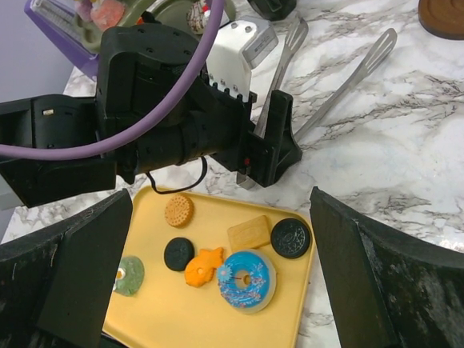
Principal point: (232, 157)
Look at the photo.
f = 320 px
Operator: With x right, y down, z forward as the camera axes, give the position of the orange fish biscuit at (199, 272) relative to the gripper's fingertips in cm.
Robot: -3.6, 12.7, 25.2
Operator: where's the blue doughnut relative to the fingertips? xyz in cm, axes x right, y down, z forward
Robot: 2.6, 13.0, 19.1
